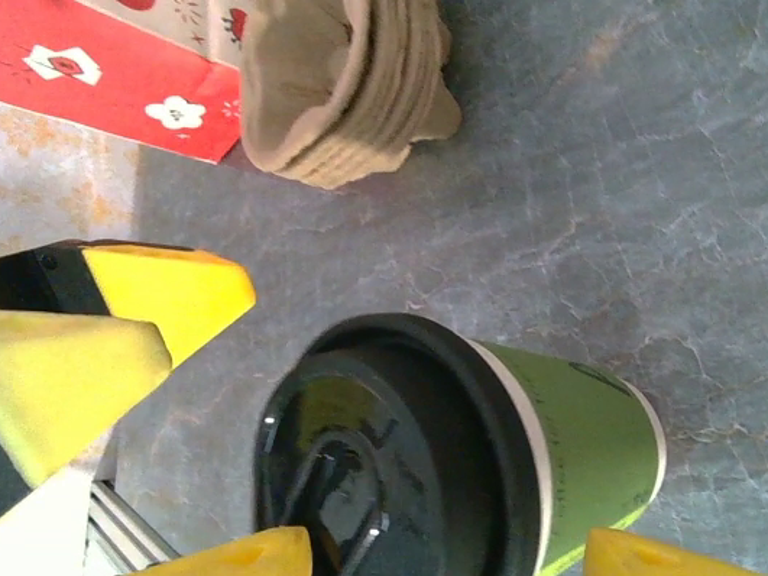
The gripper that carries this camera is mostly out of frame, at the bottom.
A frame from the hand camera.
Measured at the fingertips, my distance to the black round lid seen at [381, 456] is 34 mm.
